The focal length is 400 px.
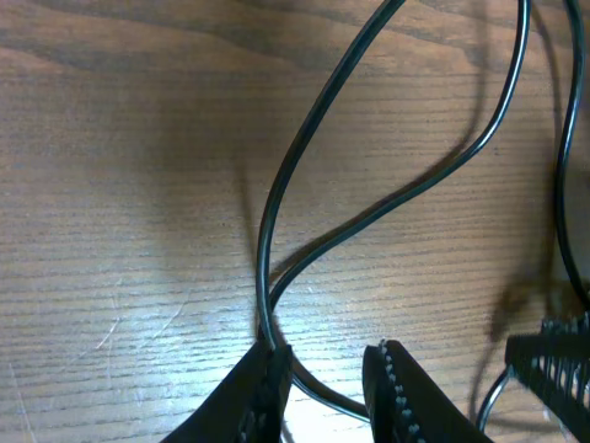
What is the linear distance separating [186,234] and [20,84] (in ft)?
0.26

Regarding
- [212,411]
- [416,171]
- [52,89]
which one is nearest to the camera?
[212,411]

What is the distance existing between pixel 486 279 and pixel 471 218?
1.22 inches

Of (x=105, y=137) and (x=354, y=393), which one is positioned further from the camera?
(x=354, y=393)

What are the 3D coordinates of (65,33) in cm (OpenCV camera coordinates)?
(-8.4, -6.9, 15.3)

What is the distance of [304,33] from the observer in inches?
6.53

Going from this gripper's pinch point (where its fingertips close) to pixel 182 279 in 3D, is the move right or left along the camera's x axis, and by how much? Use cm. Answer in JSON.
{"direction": "left", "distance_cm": 5.2}

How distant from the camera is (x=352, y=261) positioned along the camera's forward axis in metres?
0.17

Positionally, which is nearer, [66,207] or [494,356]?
[66,207]

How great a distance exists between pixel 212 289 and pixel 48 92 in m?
0.10

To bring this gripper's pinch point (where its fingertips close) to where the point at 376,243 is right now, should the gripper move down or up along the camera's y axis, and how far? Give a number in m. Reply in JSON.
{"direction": "up", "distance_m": 0.024}

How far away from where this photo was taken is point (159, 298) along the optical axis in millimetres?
164

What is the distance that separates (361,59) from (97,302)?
146 mm

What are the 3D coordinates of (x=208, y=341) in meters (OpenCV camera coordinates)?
(-0.035, 0.049, 0.168)

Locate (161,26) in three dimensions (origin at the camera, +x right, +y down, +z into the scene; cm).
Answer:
(-5.1, -7.5, 15.8)

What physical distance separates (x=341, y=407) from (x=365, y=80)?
0.14 metres

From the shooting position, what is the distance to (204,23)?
160 mm

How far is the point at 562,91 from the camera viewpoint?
0.19 metres

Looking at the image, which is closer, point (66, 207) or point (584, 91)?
point (66, 207)

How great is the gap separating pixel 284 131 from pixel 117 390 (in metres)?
0.12

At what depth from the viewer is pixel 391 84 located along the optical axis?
172 mm

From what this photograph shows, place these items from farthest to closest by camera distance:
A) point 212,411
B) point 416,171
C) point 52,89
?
point 416,171
point 52,89
point 212,411

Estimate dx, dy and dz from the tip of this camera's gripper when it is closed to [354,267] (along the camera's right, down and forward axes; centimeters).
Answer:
(1.9, -1.4, 8.0)

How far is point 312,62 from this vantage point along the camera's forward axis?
0.17 metres

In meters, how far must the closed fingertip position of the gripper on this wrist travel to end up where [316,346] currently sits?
0.08

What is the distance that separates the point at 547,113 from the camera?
0.607 ft

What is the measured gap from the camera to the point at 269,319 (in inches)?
6.65
